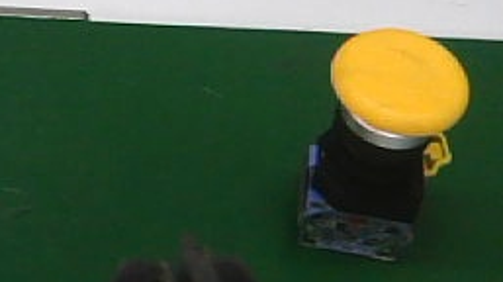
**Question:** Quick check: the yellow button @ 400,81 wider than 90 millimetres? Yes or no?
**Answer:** no

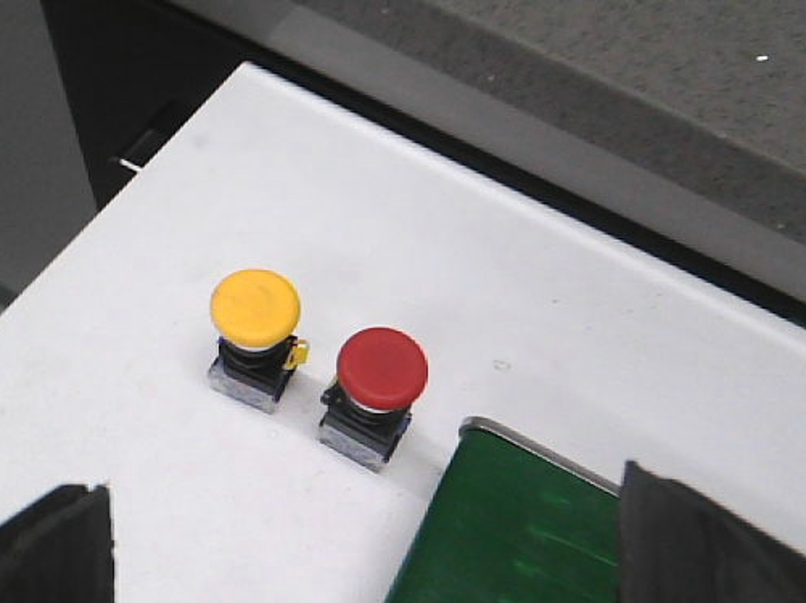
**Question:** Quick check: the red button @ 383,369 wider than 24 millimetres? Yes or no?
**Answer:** yes

